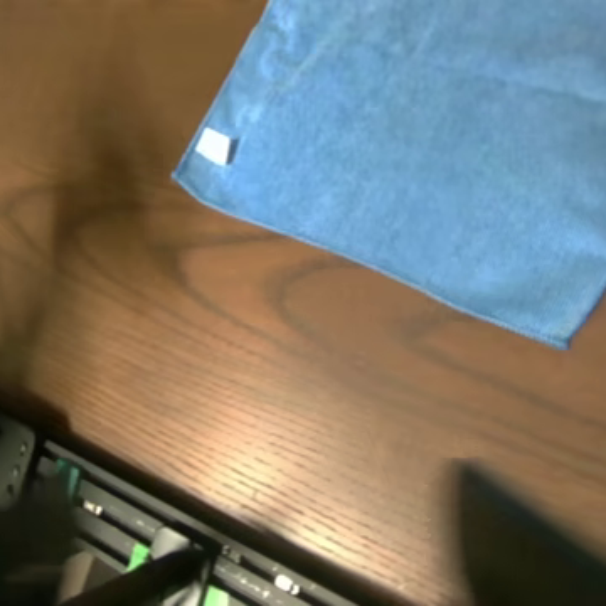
<question>To aim at the blue cloth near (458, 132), where should the TCP go, across and up or down? In inches, please.</question>
<answer>right 5.1 inches; up 0.9 inches</answer>
<question>How far ahead of the fingertips, in the direction they point, is the blue cloth? In inches, please.</question>
<answer>around 11.7 inches</answer>
